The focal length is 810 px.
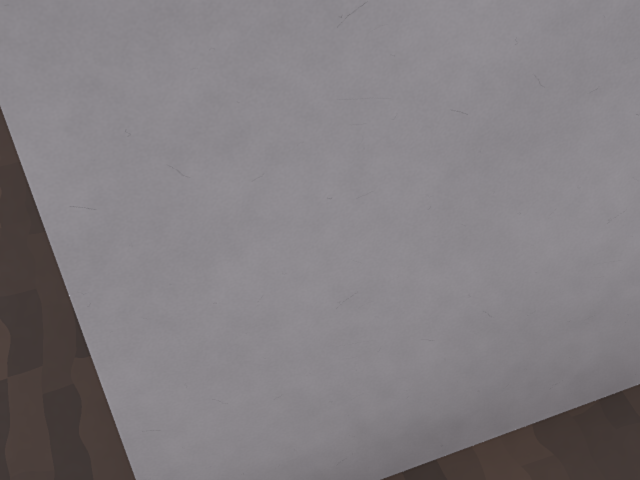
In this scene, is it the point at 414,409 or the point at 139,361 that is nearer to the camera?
the point at 139,361

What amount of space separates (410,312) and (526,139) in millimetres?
64

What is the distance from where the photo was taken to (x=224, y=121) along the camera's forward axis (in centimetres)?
16.8

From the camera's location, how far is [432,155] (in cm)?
19.8

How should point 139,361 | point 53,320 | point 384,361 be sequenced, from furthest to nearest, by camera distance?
point 53,320, point 384,361, point 139,361

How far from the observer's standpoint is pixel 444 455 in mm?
317

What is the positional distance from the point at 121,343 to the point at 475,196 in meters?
0.100

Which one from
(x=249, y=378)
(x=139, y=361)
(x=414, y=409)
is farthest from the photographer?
(x=414, y=409)

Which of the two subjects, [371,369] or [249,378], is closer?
[249,378]

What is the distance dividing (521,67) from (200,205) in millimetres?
81

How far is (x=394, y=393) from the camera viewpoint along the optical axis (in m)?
0.270

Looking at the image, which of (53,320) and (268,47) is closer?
(268,47)

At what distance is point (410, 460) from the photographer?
0.309m

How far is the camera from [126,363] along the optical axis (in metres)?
0.209

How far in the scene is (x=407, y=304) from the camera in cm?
23.8

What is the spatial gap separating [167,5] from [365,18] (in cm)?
4.1

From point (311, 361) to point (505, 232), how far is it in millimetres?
68

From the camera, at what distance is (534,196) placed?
0.225m

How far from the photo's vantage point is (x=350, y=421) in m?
0.272

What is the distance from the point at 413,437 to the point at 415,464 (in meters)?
0.022

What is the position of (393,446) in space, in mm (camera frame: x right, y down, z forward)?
(27, 76, 296)

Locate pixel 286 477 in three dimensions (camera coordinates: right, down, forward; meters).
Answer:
(-0.012, 0.083, 0.282)

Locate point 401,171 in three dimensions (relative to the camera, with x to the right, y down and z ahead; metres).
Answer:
(0.020, -0.017, 0.198)
